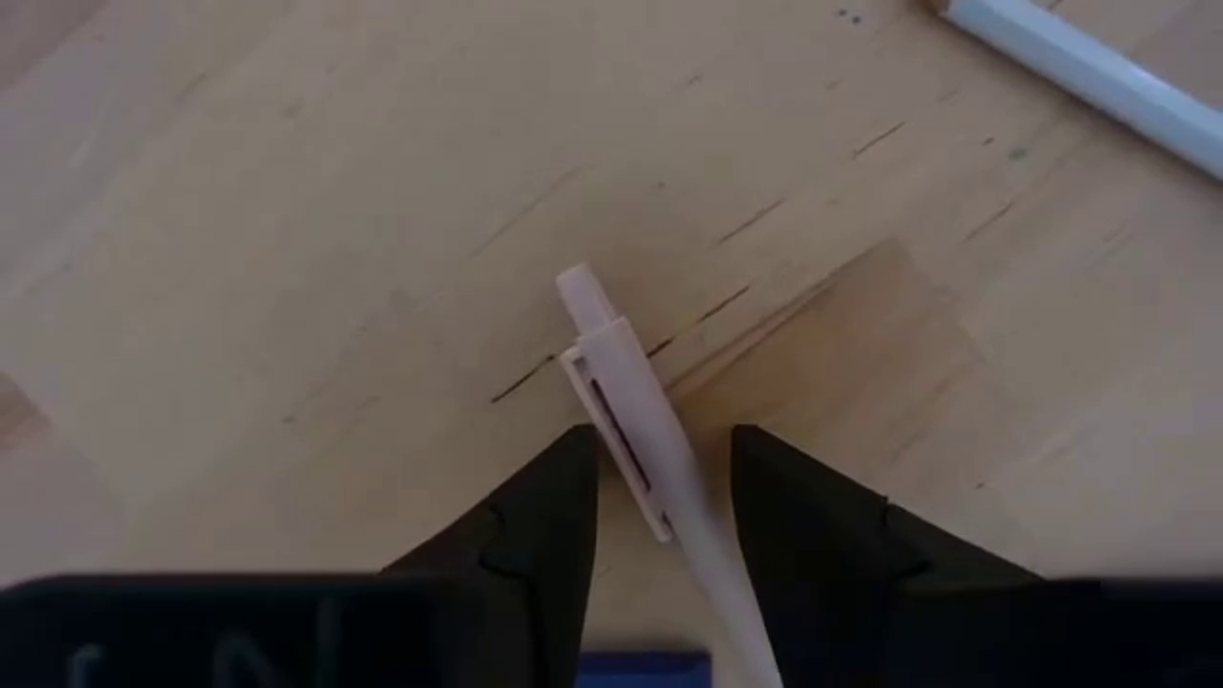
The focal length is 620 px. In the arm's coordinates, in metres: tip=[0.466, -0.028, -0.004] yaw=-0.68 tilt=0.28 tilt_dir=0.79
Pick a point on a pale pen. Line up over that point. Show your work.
Pale pen: pixel (641, 430)
Where the gripper would land: (671, 454)
Offset right in the picture ≈ -0.006 m
Offset up in the picture ≈ 0.004 m
Picture right, in the arm's axes = (cos(yaw), sin(yaw)) = (cos(-0.68), sin(-0.68)) = (0.778, -0.629)
Picture up, in the arm's axes = (-sin(yaw), cos(yaw)) = (0.629, 0.778)
Move = offset right * picture right + offset up * picture up = -0.006 * (0.778, -0.629) + 0.004 * (0.629, 0.778) = (-0.002, 0.007) m
Goal = tip + move = (0.466, -0.028) + (-0.002, 0.007) = (0.464, -0.021) m
Length of the move = sqrt((-0.002)^2 + 0.007^2) = 0.007 m
Lined up before the move (within 0.02 m)? 0.007 < 0.02, so yes
